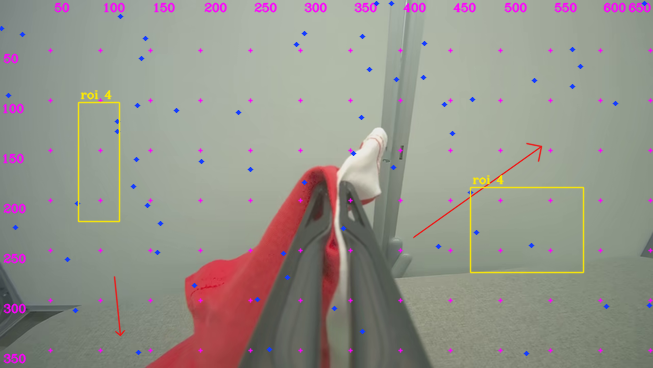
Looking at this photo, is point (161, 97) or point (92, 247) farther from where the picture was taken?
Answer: point (92, 247)
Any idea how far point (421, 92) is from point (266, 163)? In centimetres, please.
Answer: 32
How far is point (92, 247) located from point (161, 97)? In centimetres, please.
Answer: 37
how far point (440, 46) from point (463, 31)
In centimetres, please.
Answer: 5
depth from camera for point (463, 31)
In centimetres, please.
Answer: 44
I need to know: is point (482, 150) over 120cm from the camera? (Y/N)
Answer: N
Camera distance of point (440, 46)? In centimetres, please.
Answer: 44
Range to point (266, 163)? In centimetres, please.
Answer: 47
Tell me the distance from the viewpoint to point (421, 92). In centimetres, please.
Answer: 46
